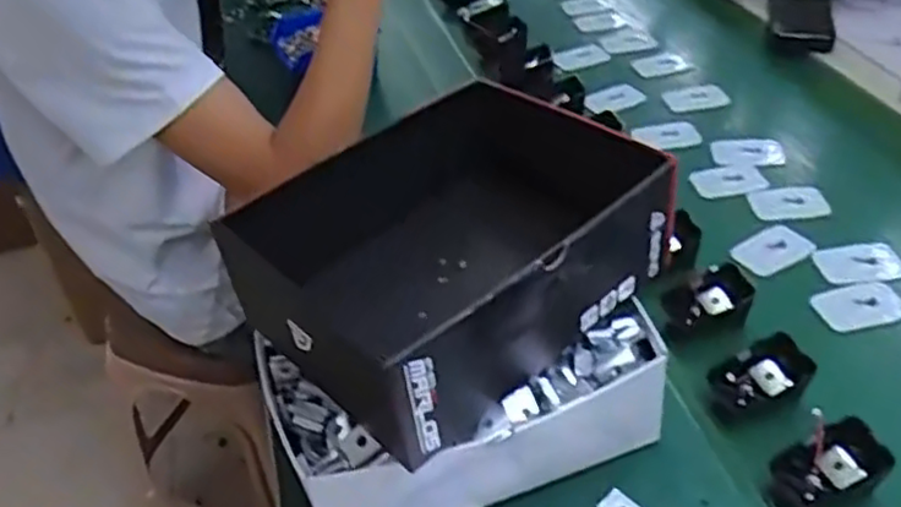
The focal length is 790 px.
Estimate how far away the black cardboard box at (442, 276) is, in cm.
52.7
